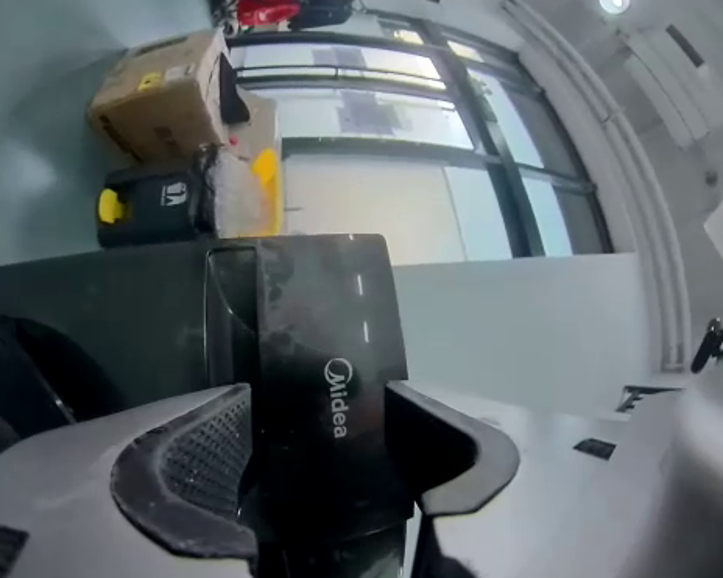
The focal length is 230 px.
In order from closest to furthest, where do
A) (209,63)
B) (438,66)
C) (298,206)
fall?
(209,63) < (298,206) < (438,66)

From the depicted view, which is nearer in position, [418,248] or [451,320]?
[451,320]

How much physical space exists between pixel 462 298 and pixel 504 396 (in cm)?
64.1

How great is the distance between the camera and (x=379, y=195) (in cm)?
159.5

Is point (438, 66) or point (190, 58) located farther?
point (438, 66)

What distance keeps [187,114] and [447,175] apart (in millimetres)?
1836

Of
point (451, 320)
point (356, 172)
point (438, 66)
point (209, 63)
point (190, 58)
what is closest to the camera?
point (190, 58)

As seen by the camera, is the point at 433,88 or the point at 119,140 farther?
the point at 433,88

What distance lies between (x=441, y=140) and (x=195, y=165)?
1959mm

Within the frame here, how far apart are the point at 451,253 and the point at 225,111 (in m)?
1.595

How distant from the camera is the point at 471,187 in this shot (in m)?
1.849

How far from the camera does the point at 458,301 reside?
125.8 centimetres

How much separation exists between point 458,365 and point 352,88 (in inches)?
87.92

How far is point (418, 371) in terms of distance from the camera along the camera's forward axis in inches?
45.78

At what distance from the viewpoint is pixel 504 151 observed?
189.5 centimetres

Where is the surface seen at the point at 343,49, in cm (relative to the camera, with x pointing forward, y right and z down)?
(176.0, -5.3, -246.7)

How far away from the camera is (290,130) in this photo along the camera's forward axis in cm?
146.0

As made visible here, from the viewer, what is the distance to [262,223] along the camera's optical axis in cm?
71.1

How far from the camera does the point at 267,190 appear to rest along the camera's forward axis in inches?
27.96

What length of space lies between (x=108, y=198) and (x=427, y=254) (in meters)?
1.752

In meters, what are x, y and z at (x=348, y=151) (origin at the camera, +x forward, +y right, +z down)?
(1.555, -0.066, -0.990)

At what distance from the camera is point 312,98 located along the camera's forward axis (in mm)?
1548

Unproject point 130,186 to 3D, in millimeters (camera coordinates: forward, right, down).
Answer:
(548, -817, -364)
